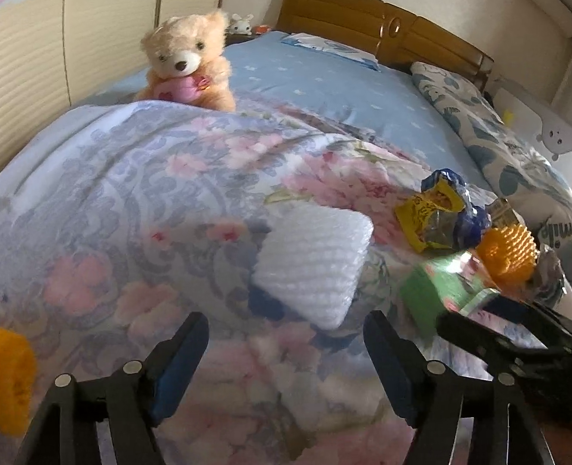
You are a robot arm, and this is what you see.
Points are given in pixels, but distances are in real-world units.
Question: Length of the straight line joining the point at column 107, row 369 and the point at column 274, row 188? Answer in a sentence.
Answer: The straight-line distance between the point at column 107, row 369 and the point at column 274, row 188 is 0.20 m.

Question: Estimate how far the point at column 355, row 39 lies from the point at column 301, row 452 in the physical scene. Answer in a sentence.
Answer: Measured point to point, the point at column 301, row 452 and the point at column 355, row 39 are 2.29 m apart.

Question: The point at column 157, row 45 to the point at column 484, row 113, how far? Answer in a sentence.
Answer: Measured point to point, the point at column 157, row 45 and the point at column 484, row 113 are 1.62 m apart.

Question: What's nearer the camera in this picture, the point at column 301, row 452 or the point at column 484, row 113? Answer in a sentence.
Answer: Between the point at column 301, row 452 and the point at column 484, row 113, the one more in the foreground is the point at column 301, row 452.

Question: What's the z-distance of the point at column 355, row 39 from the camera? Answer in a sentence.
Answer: Judging by eye, the point at column 355, row 39 is 1.63 m from the camera.

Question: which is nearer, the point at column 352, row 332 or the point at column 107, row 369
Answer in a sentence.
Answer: Weighing the point at column 352, row 332 against the point at column 107, row 369 for camera distance, the nearer is the point at column 107, row 369.

